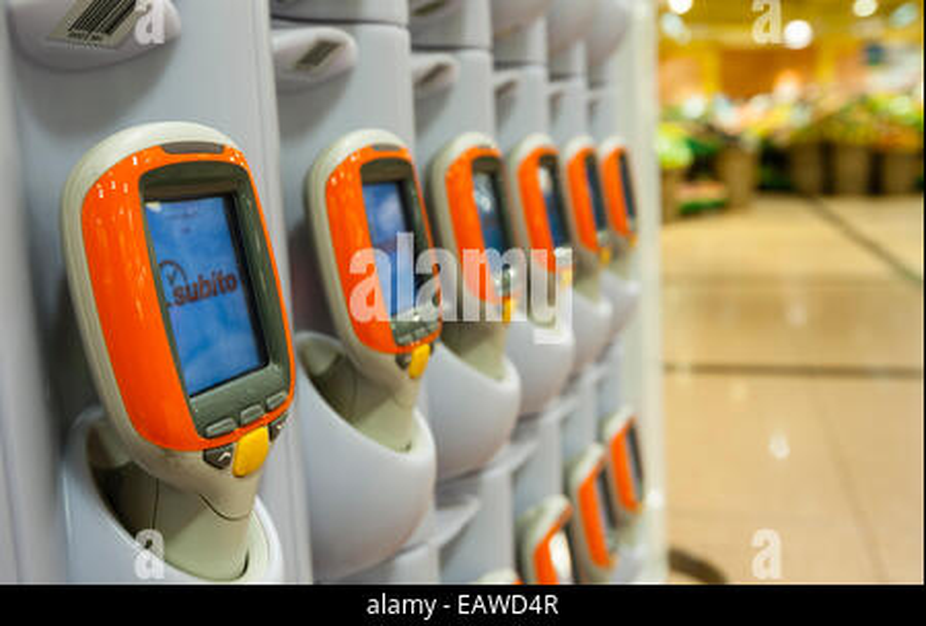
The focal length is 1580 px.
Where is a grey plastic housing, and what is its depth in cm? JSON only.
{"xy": [357, 480], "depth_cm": 72.9}
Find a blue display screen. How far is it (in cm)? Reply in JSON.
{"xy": [206, 289], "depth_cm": 55.6}
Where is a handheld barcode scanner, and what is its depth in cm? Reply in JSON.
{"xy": [182, 330], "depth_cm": 54.0}
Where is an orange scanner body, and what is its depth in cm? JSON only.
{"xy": [143, 303], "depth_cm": 50.7}
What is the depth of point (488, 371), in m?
0.893
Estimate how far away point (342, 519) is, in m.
0.735
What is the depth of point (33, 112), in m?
0.558
